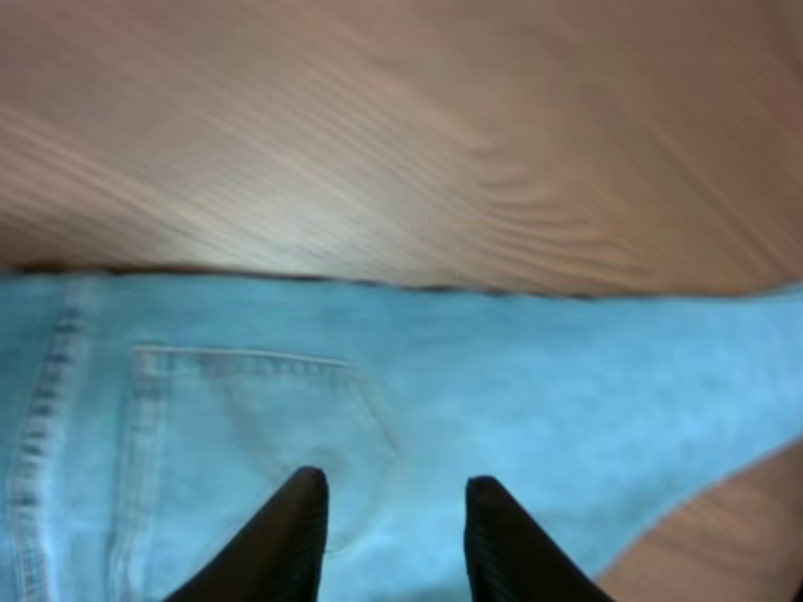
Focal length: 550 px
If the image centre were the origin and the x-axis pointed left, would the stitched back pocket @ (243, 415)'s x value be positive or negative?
Positive
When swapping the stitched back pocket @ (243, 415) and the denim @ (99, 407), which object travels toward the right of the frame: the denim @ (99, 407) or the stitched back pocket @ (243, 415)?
The denim
